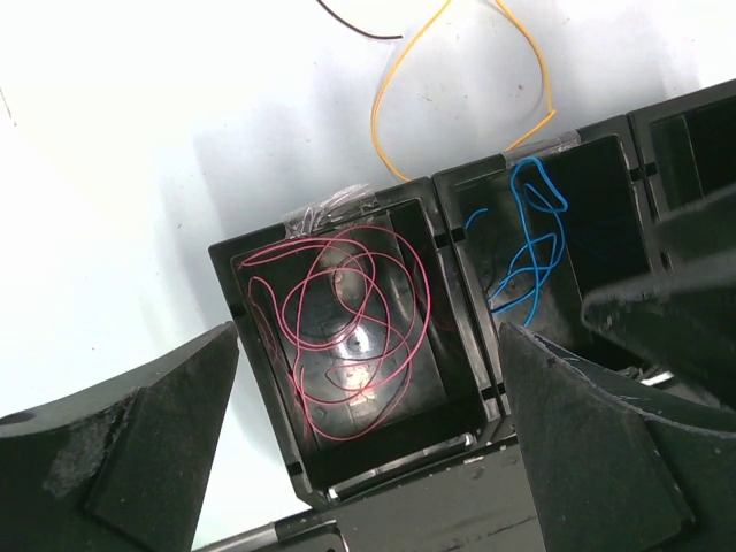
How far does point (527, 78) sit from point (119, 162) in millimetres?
285

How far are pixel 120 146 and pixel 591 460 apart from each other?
0.31 meters

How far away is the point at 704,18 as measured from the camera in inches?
13.37

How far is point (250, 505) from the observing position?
312 mm

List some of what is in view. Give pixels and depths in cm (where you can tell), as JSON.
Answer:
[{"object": "red cables", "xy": [345, 332]}, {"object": "black bin", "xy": [231, 276], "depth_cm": 22.3}]

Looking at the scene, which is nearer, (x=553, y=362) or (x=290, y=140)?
(x=553, y=362)

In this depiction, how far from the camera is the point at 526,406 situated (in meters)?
0.12

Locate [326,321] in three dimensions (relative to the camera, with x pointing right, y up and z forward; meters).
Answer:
(-0.031, -0.028, 0.306)

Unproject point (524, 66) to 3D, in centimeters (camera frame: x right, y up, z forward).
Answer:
(11.0, 15.4, 32.1)

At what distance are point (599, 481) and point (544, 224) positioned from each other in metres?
0.27

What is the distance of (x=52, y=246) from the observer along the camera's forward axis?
282 mm

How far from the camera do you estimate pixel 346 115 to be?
0.30m

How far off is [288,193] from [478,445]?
208mm

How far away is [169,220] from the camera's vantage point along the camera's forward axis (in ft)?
0.96

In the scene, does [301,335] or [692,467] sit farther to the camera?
[301,335]

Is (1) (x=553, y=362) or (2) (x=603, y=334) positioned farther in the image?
(2) (x=603, y=334)

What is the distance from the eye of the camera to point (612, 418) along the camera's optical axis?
8.0 centimetres

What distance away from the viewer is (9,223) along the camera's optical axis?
277mm
